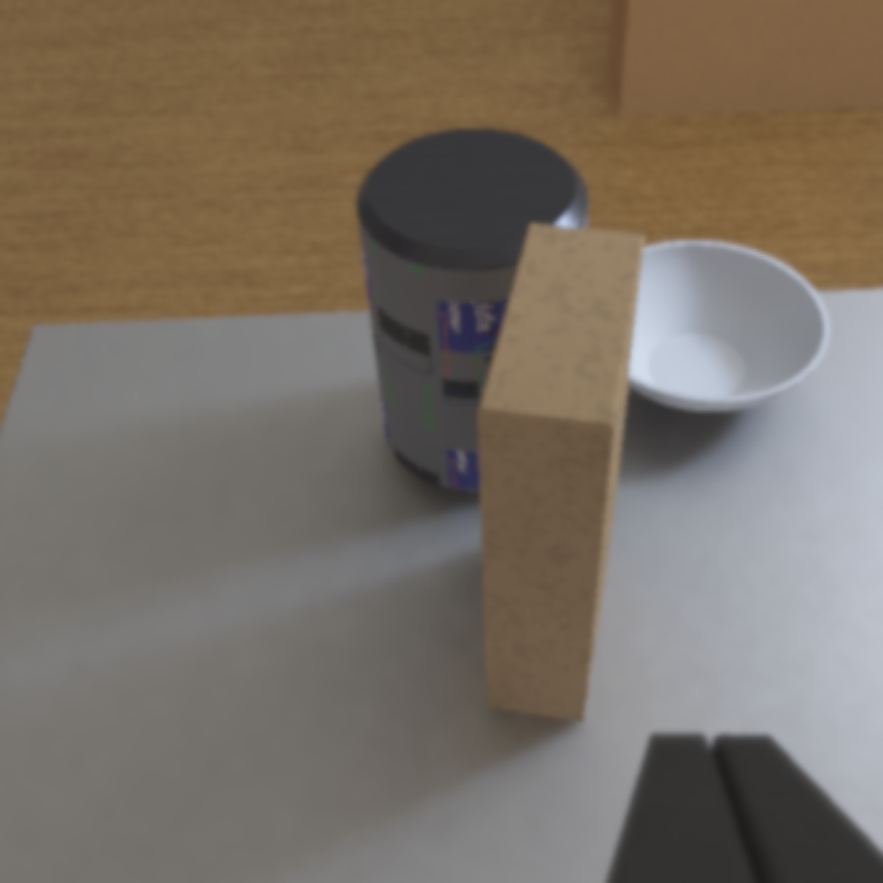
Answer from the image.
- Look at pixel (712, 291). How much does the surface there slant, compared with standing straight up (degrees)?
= 48
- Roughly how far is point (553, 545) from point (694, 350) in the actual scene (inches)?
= 8.0
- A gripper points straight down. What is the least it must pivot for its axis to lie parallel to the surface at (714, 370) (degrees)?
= 90
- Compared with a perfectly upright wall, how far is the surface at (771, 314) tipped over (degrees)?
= 46
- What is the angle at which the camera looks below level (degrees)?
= 46
